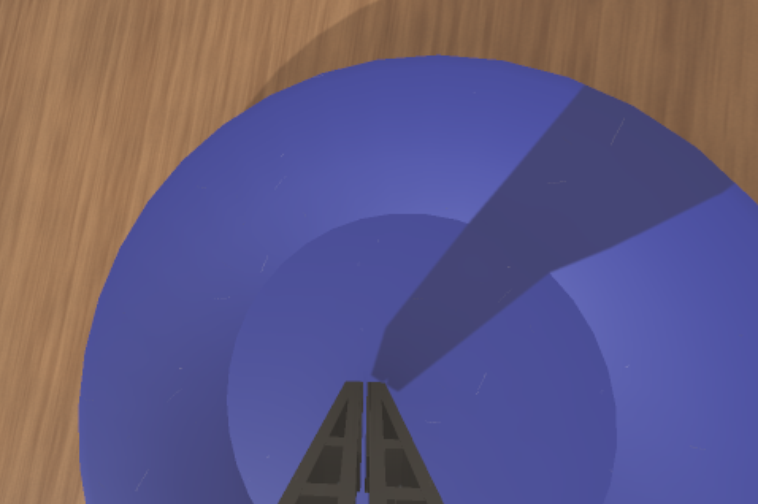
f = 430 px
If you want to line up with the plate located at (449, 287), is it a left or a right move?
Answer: Right
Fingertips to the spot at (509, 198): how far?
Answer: 6.4 cm
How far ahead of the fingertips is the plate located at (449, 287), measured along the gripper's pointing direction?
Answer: 0.9 cm
